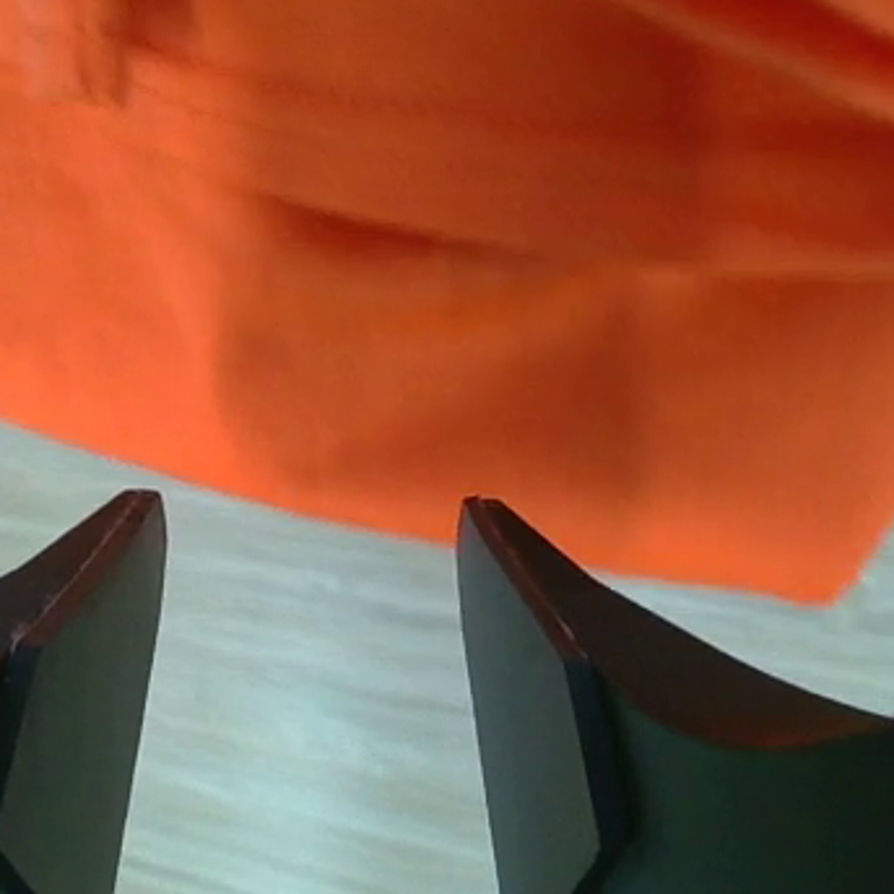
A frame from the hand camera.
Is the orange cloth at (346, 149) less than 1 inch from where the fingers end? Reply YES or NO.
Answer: NO
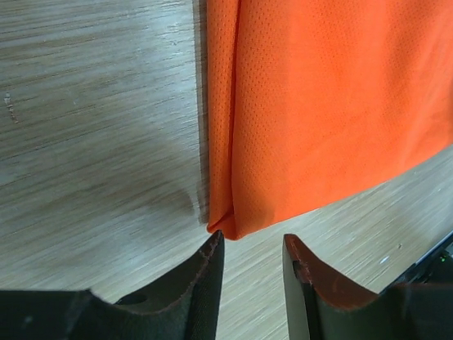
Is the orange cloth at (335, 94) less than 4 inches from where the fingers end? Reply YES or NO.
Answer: YES
